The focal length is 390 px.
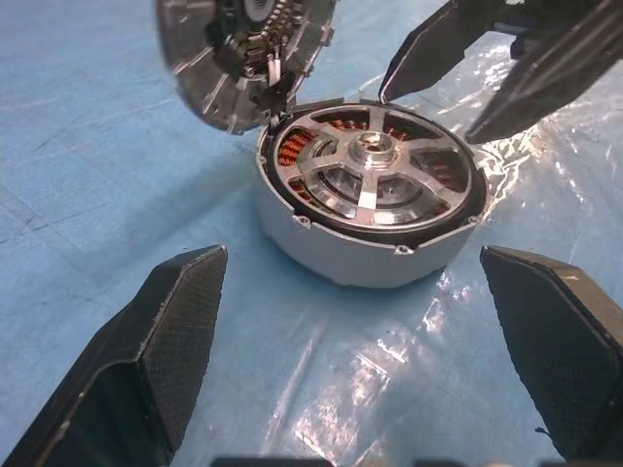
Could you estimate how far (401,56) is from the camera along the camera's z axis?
7.02 inches

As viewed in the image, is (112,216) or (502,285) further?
(112,216)

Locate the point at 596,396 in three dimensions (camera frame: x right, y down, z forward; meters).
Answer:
(0.047, 0.027, 0.064)

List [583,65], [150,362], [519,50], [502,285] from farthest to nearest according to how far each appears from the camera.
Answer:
[519,50], [583,65], [502,285], [150,362]

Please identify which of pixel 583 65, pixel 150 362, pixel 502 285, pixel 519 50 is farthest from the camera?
pixel 519 50

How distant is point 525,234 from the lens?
0.609ft

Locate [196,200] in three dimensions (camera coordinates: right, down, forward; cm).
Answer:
(-5.2, -1.5, 17.0)

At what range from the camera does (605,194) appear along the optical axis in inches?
8.37

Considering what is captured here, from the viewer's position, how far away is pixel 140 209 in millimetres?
162

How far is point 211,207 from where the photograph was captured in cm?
16.9

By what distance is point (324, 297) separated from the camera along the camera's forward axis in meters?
0.149

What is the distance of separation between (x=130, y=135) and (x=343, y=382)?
0.157 m

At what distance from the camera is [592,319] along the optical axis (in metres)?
0.064

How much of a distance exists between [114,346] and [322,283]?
9.7 centimetres

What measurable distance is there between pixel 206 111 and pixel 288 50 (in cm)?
5.0

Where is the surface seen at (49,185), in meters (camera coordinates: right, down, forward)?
(-0.114, -0.021, 0.164)

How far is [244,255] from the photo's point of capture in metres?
0.155

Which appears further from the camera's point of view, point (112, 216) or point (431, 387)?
point (112, 216)

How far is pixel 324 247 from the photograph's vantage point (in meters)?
0.130

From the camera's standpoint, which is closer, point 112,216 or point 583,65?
point 583,65

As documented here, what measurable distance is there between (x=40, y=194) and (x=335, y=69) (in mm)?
206

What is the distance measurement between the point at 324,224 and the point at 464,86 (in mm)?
212

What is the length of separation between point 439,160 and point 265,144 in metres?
0.075
